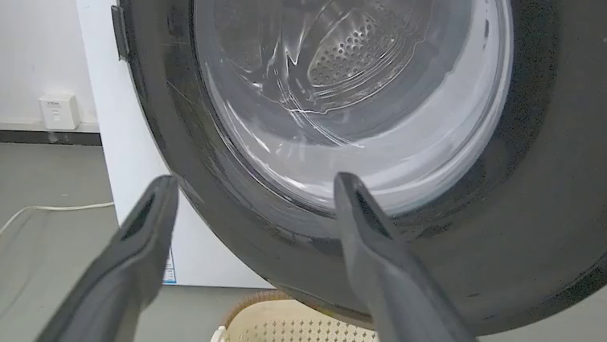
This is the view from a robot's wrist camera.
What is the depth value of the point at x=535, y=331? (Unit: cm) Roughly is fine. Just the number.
70
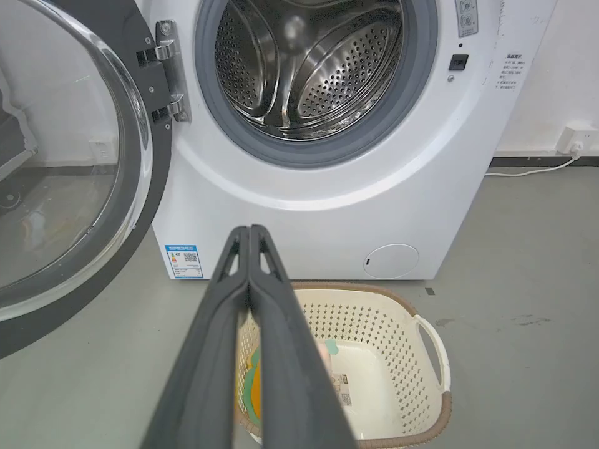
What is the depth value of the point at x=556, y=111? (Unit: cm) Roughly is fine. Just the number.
106
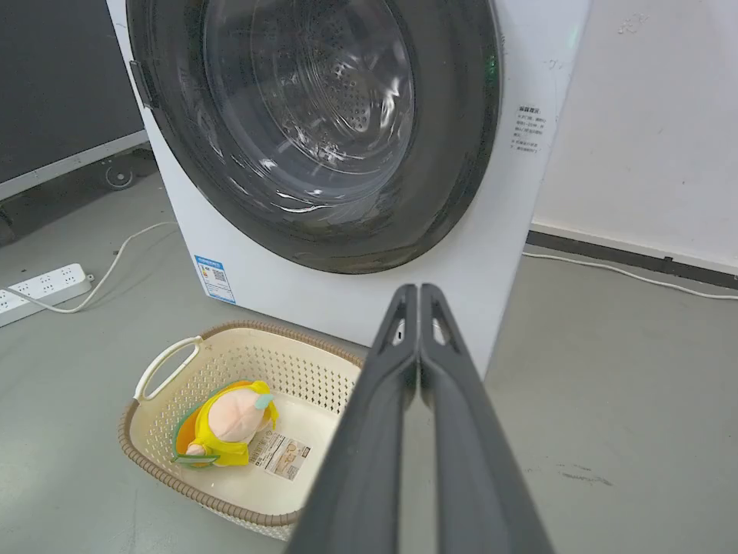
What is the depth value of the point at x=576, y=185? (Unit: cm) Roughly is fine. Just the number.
89
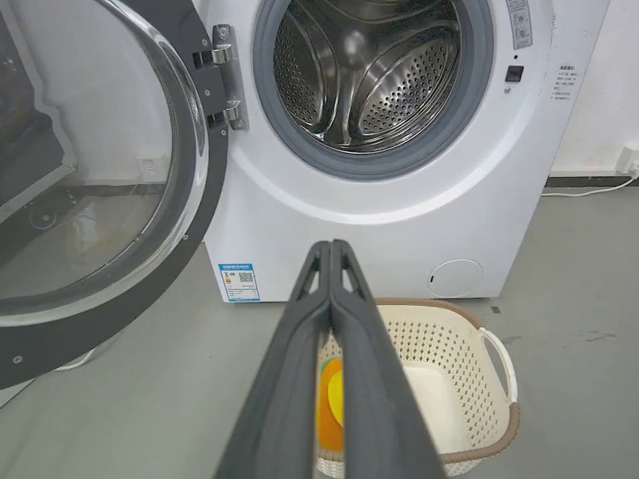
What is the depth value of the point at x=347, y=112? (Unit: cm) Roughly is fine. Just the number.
83
